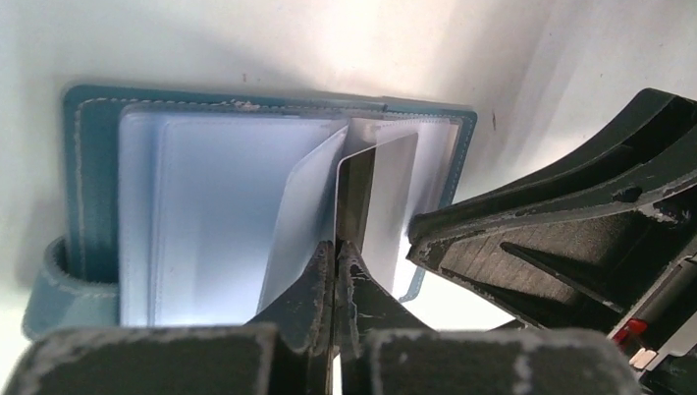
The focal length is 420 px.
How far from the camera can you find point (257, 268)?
14.0 cm

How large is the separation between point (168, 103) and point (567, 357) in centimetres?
10.5

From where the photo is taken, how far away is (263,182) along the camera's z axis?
0.127m

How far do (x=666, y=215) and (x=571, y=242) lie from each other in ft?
0.103

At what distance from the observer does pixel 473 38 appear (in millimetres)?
172

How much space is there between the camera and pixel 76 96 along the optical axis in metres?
0.098

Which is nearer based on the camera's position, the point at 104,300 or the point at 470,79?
the point at 104,300

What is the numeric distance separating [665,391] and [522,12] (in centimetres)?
44.2

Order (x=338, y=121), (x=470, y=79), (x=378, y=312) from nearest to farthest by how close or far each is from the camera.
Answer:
1. (x=378, y=312)
2. (x=338, y=121)
3. (x=470, y=79)

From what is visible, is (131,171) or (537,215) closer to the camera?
(131,171)

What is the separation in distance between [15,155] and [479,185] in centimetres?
19.5

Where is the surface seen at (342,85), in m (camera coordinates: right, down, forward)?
(-0.002, -0.038, 0.144)

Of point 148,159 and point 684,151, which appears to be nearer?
point 148,159

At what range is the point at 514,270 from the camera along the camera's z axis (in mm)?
172

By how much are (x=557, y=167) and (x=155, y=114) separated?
163 mm

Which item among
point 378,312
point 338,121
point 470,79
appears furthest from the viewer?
point 470,79

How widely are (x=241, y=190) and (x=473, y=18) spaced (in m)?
0.114

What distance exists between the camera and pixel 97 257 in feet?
0.367

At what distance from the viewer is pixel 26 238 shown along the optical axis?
0.347 feet

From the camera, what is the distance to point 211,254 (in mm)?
125

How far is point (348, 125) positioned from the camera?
14.4cm

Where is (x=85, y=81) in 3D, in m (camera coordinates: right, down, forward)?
(-0.062, -0.028, 0.098)

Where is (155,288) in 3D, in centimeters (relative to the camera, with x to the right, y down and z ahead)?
(-5.5, 2.6, 11.8)
